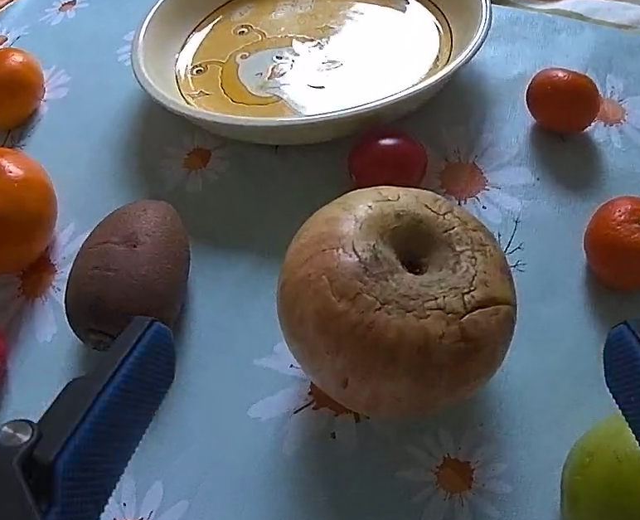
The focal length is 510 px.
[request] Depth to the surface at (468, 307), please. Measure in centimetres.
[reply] approximately 12.8 centimetres
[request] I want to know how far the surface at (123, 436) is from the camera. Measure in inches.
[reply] approximately 3.6 inches
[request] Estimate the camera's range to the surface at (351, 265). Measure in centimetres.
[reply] approximately 13.1 centimetres
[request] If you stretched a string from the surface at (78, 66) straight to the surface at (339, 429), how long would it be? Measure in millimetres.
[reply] approximately 294 millimetres
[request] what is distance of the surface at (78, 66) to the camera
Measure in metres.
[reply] approximately 0.311 metres
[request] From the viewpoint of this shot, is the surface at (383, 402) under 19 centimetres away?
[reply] yes
